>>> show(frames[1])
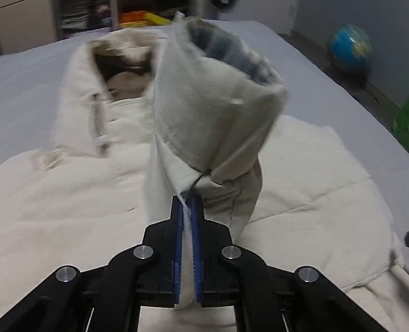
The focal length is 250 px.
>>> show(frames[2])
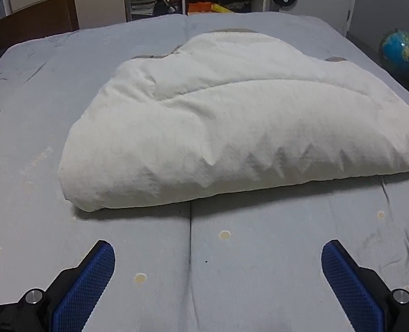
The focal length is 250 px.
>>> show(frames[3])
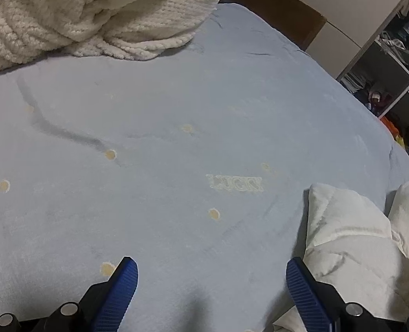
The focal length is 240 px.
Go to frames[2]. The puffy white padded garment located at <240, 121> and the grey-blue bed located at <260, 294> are 17.4 cm apart.
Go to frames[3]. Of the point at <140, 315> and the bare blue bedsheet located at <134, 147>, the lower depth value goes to the point at <140, 315>.
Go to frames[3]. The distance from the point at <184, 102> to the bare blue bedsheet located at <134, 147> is 13.2 cm.
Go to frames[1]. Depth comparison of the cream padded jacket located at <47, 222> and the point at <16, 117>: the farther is the point at <16, 117>.
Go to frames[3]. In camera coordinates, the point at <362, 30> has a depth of 105.0 cm.
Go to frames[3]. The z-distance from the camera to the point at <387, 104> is 129.1 cm.
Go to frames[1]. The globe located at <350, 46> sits 108.1 cm from the camera.
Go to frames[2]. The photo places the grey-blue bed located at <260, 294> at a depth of 21.8 cm.
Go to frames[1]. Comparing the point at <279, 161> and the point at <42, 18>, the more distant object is the point at <42, 18>.
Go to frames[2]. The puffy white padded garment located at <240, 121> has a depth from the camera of 25.6 cm.
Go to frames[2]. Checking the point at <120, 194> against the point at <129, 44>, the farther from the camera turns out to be the point at <129, 44>.
